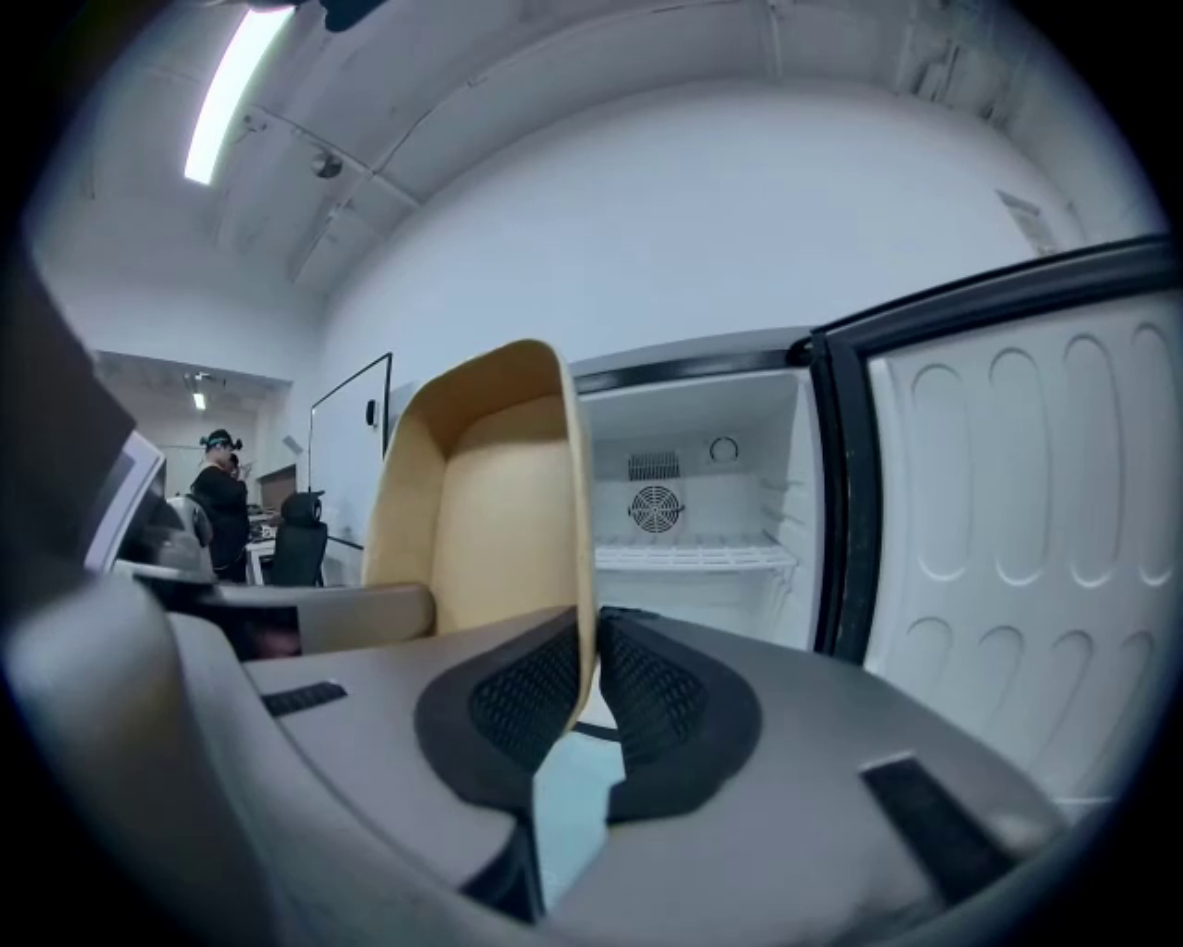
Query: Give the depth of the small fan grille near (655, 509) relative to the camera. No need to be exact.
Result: 0.47 metres
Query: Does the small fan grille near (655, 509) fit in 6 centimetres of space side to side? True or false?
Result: false
